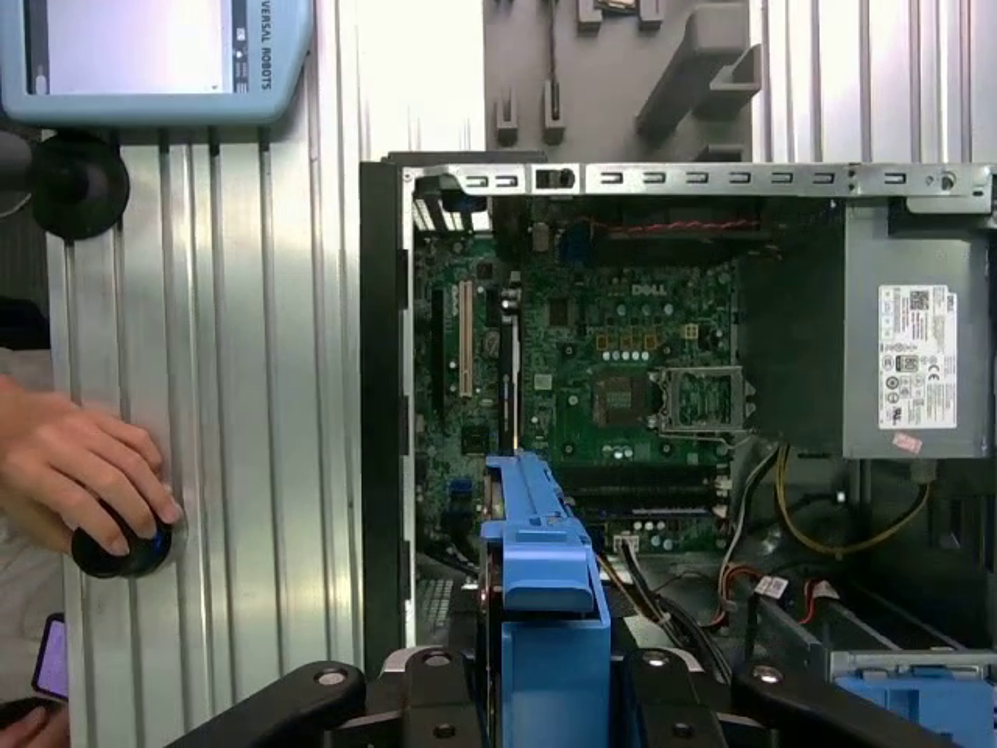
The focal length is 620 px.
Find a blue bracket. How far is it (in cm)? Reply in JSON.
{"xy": [555, 627], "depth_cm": 12.2}
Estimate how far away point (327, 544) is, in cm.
49.6
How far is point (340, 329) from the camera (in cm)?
49.1
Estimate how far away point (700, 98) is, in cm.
45.3
